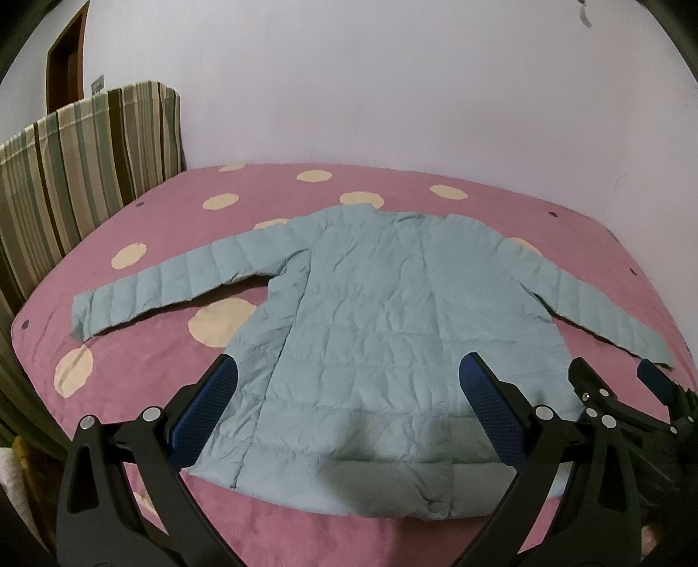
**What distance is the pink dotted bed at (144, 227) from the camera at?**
54.1 cm

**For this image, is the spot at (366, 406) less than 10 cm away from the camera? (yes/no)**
no

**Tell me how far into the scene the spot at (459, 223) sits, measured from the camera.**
53.6 cm

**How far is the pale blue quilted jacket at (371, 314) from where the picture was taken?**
33.1 cm

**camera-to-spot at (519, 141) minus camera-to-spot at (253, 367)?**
42.4 cm

